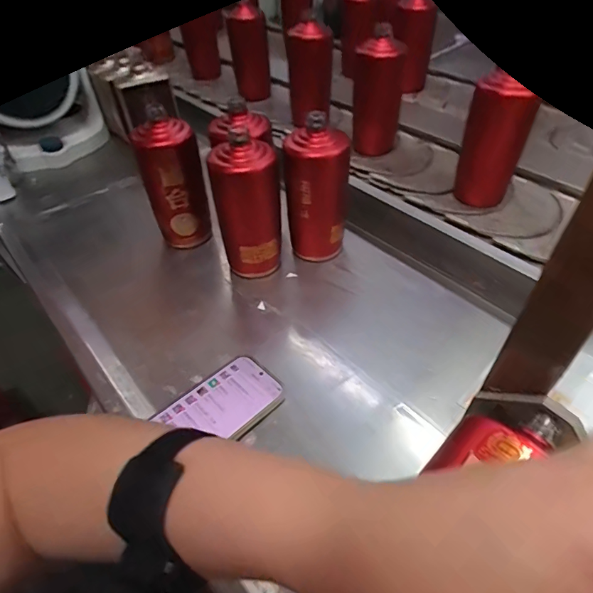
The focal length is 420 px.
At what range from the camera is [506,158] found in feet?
1.90

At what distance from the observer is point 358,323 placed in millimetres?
601

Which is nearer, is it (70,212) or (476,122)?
(476,122)

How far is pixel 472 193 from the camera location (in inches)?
24.18

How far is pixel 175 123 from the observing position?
574mm

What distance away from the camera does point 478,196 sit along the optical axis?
61.7 cm

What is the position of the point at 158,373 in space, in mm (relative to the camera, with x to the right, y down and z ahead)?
(-167, 93, 509)

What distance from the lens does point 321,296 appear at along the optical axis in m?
0.62

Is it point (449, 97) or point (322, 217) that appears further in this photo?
point (449, 97)

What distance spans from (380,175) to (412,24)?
426 millimetres

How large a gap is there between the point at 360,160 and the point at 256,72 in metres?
0.38

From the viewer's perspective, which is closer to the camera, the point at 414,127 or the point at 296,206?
the point at 296,206

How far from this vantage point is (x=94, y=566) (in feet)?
0.72

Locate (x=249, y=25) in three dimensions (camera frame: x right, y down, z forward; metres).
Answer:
(-0.095, -0.553, 0.860)

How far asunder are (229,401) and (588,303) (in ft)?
1.06

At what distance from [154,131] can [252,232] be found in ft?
0.59

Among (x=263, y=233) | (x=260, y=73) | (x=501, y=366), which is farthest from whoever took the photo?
(x=260, y=73)

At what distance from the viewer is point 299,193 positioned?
1.769ft

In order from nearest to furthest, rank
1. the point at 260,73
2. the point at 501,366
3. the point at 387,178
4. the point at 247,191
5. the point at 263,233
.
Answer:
the point at 501,366, the point at 247,191, the point at 263,233, the point at 387,178, the point at 260,73

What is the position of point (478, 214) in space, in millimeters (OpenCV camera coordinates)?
(273, -123, 629)

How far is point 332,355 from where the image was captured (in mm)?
481

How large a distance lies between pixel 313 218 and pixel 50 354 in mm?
1014

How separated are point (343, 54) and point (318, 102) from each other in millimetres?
302
